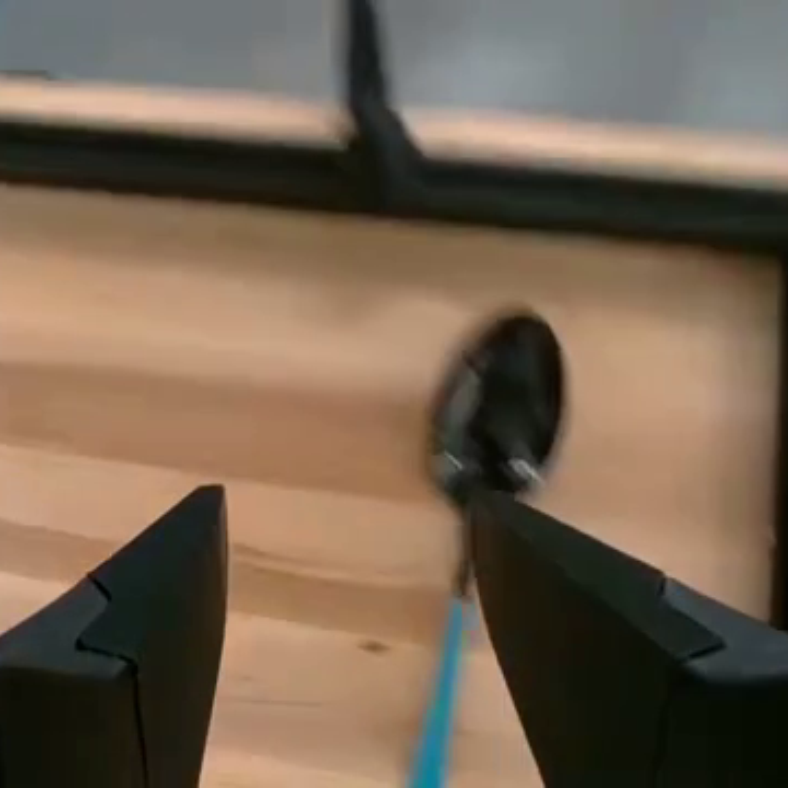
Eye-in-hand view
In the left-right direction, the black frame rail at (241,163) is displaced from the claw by 32 millimetres to the left.
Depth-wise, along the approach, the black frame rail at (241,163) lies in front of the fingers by 168 millimetres.
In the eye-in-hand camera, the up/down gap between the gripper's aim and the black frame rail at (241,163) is 44 millimetres up.
